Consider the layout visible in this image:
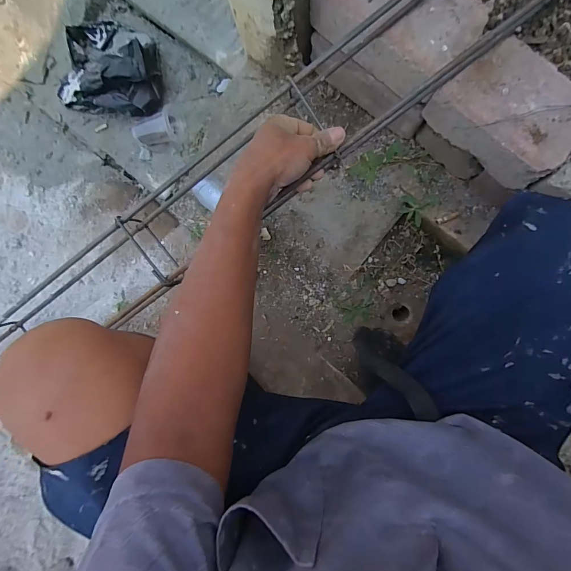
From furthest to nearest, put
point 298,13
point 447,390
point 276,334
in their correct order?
point 276,334, point 298,13, point 447,390

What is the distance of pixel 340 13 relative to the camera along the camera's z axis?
1.374ft

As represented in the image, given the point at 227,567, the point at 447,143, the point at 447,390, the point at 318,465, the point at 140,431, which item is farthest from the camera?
the point at 447,143

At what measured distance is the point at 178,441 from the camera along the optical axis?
0.811ft

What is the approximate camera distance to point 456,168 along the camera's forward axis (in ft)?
1.73

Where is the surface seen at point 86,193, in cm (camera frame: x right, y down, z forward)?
(-42.9, -19.9, 72.3)

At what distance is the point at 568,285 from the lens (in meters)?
0.30

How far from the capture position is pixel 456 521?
22.6cm

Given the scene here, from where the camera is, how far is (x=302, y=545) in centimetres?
21.1

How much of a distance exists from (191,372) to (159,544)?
0.338 ft

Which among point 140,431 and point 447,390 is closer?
point 140,431

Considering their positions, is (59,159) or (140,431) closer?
(140,431)

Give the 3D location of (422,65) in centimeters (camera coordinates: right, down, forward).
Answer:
(16.6, -26.8, 40.2)

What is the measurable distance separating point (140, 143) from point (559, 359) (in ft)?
2.50

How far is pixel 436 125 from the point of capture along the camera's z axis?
18.29 inches

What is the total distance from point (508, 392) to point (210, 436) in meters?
0.29

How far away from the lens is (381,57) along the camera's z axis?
0.44 metres

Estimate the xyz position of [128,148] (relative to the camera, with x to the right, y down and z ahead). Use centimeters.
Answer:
(-33.5, -29.2, 71.0)

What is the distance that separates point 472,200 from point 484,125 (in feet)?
0.57

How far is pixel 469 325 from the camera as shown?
35.4 cm

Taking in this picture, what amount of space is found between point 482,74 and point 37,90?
2.867ft

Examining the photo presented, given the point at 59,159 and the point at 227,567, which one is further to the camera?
the point at 59,159

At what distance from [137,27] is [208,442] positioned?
2.699 feet
